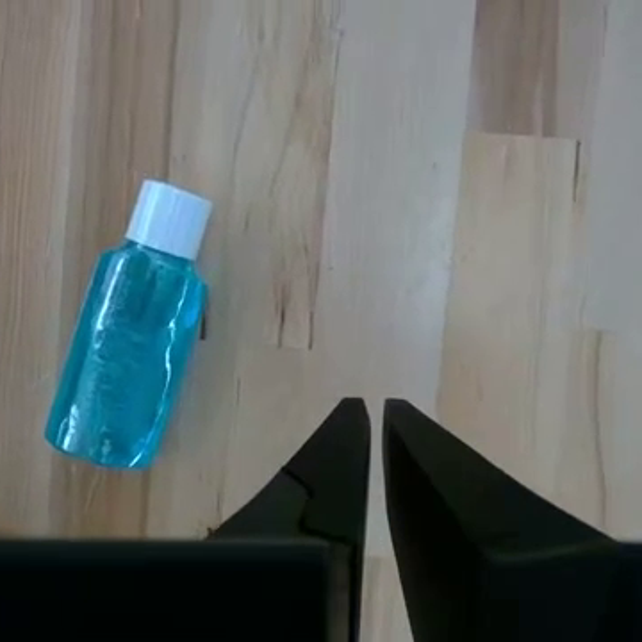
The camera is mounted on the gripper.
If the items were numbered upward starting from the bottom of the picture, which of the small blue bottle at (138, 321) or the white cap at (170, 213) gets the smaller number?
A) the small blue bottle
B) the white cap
A) the small blue bottle
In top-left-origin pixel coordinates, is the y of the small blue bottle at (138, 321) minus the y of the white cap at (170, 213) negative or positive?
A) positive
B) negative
A) positive
